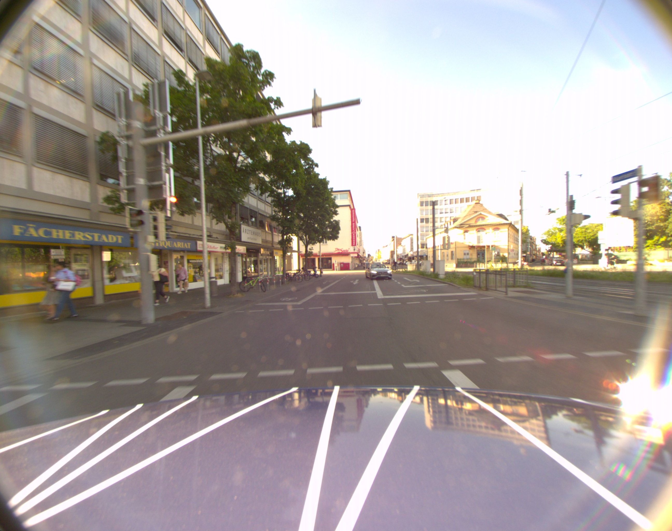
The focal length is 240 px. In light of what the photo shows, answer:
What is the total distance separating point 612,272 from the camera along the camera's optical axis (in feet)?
50.3

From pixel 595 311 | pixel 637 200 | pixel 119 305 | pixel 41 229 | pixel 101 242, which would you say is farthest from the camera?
pixel 119 305

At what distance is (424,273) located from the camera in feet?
67.1

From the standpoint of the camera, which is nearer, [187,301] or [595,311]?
[595,311]

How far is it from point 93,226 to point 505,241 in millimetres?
59113

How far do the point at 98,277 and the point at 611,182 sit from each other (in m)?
17.3

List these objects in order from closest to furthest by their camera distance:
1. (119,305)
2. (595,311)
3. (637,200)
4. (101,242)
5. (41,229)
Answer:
1. (637,200)
2. (595,311)
3. (41,229)
4. (101,242)
5. (119,305)

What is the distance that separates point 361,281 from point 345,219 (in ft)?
100

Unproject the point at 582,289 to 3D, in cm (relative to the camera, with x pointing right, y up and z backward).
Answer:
(1123, -96, -1080)

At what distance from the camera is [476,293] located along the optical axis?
32.3 ft

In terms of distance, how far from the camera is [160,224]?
269 inches

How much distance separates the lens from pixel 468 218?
168 feet

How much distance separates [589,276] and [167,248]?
2511 centimetres

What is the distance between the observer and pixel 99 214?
972 centimetres

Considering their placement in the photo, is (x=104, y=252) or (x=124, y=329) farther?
(x=104, y=252)

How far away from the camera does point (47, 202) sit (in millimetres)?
8149

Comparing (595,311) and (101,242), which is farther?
(101,242)

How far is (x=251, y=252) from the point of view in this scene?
24.9 m

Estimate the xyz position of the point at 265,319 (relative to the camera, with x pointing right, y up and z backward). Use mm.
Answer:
(-2272, -1631, -7469)

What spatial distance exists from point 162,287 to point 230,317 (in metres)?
3.71

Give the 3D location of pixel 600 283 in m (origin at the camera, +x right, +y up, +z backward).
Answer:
(14.02, -0.79, -12.57)

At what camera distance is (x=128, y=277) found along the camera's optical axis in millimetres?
11204

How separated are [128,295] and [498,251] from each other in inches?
2163
